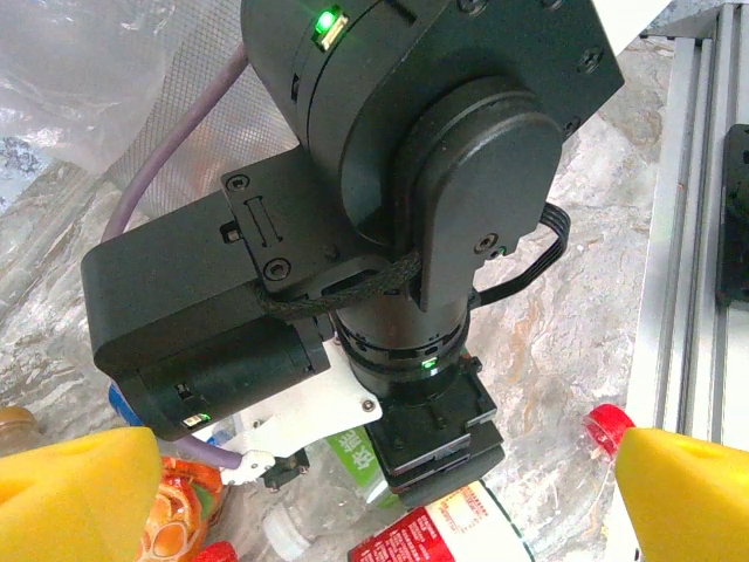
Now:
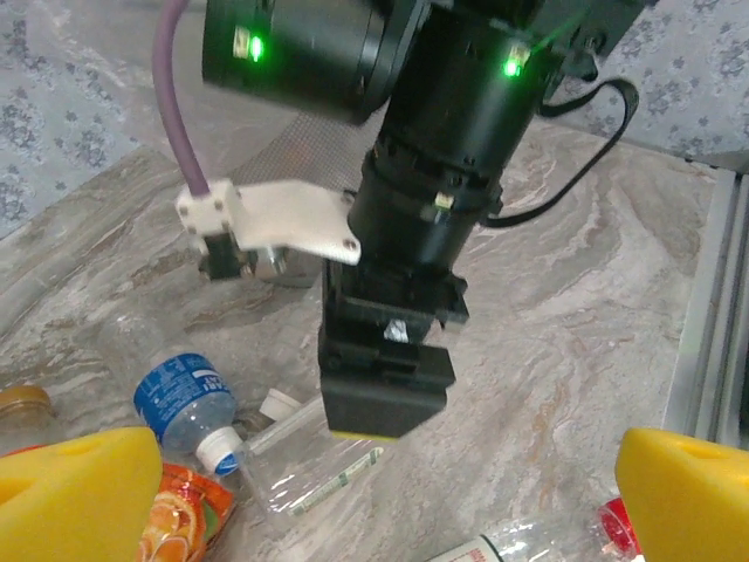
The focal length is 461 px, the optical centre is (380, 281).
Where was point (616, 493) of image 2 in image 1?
[598, 397]
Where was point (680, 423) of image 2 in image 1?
[657, 314]
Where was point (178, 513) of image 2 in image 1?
[169, 500]
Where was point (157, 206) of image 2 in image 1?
[101, 201]
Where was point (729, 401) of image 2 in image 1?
[704, 281]
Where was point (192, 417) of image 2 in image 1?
hidden
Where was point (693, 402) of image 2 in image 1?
[668, 290]
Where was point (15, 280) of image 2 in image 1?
out of view
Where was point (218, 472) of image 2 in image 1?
hidden
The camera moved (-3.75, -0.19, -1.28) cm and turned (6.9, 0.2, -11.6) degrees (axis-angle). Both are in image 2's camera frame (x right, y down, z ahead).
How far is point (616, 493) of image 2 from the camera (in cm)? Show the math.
Match in image 1: (598, 397)
Lens distortion: small
With the camera's turn undone = (598, 397) rotated by (-6.9, -0.2, 11.6) degrees = (571, 502)
Shift in x = 571 − 616 = -45 px
Pixels from centre = 571 − 380 = 191 px
Depth = (focal length × move right − pixels from centre × move ahead) ÷ shift = (461 × (-3.75) − 191 × (-1.28)) ÷ (-45) = (-1728.75 − (-244.48)) ÷ (-45) = -1484.27 ÷ (-45) = 33.0 cm
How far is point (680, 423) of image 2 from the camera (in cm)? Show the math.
Match in image 1: (657, 314)
Lens distortion: small
With the camera's turn undone = (657, 314) rotated by (-6.9, -0.2, 11.6) degrees = (643, 427)
Shift in x = 643 − 680 = -37 px
Pixels from centre = 643 − 380 = 263 px
Depth = (focal length × move right − pixels from centre × move ahead) ÷ shift = (461 × (-3.75) − 263 × (-1.28)) ÷ (-37) = (-1728.75 − (-336.64)) ÷ (-37) = -1392.11 ÷ (-37) = 37.6 cm
